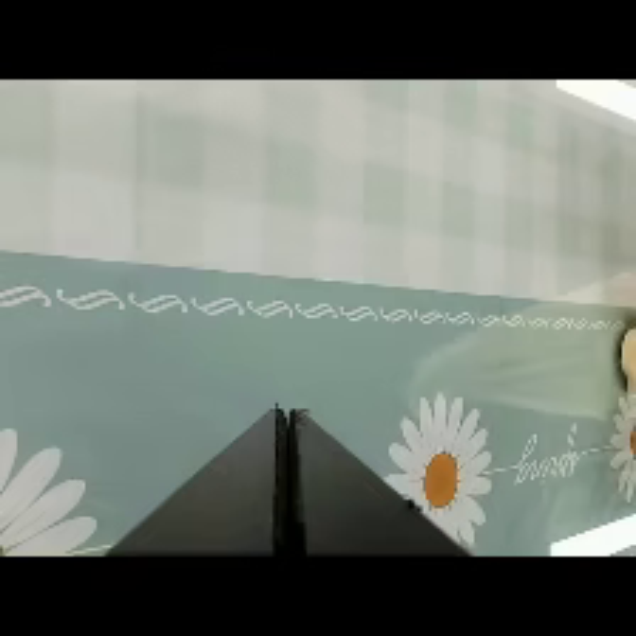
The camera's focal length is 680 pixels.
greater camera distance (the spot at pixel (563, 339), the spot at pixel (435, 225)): The spot at pixel (563, 339).
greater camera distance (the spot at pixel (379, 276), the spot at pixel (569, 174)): The spot at pixel (569, 174).
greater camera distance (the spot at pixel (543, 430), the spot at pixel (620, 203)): The spot at pixel (620, 203).
